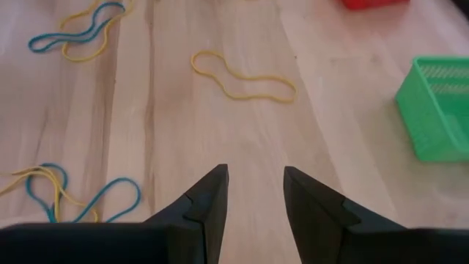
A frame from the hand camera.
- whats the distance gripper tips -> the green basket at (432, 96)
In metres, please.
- 0.225 m
